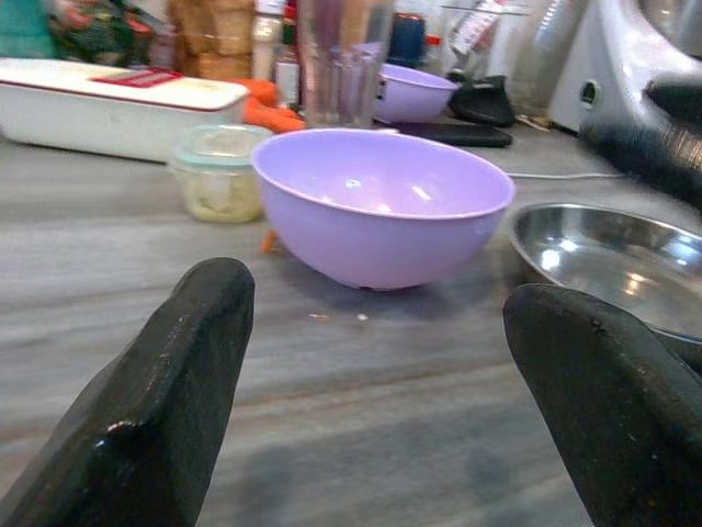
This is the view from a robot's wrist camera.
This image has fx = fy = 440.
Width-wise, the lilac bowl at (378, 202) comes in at 113 mm.
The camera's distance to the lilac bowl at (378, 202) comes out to 295 mm.
